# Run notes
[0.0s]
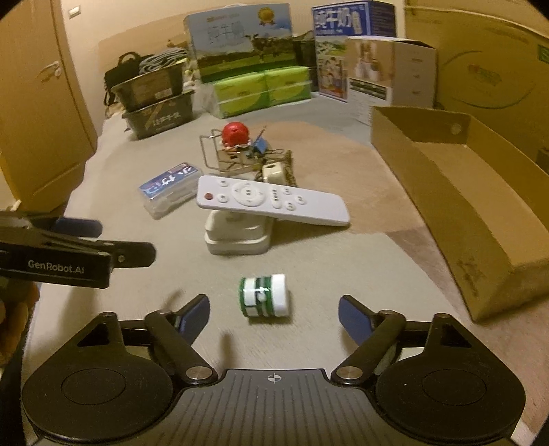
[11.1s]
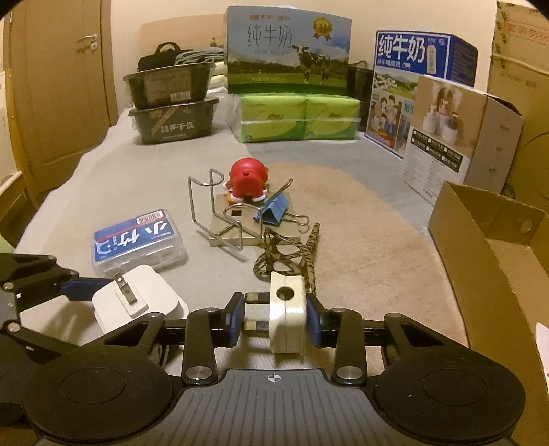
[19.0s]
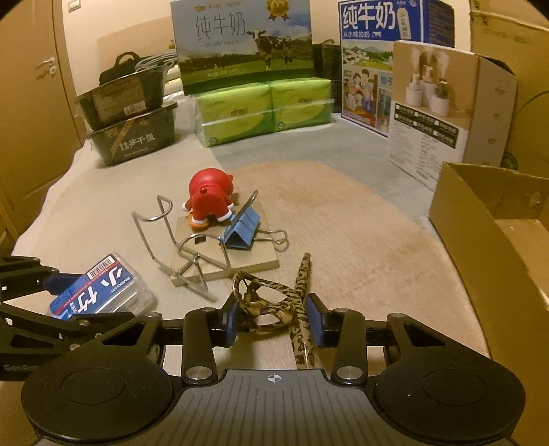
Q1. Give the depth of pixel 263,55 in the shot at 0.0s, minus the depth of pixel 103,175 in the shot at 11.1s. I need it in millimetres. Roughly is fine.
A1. 178

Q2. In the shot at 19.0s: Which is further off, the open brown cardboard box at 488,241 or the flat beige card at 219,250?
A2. flat beige card

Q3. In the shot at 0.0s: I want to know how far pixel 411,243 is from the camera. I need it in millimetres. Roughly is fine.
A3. 222

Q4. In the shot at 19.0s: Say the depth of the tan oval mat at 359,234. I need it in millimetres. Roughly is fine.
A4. 225

